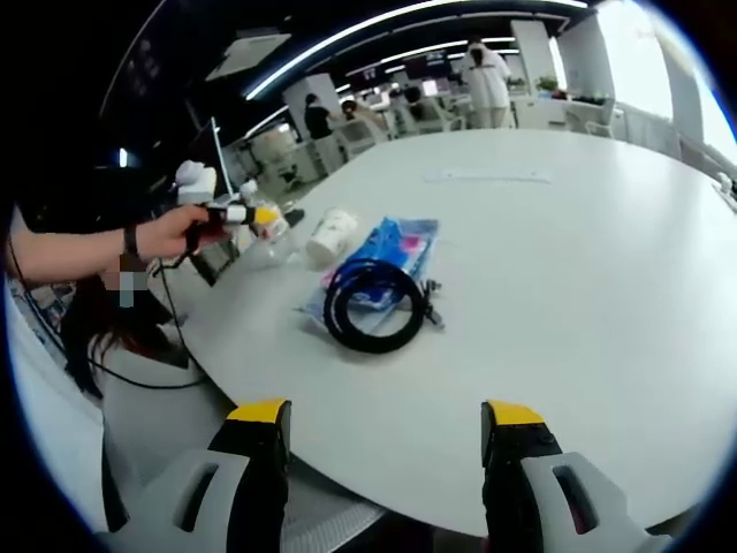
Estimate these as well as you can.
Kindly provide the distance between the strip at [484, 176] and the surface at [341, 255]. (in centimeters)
Approximately 36 centimeters.
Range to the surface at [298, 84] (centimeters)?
Approximately 307 centimeters.
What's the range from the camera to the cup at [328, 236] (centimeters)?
Approximately 38 centimeters.
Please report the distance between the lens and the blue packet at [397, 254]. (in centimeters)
Approximately 32 centimeters.
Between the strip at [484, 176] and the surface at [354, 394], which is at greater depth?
The strip at [484, 176].
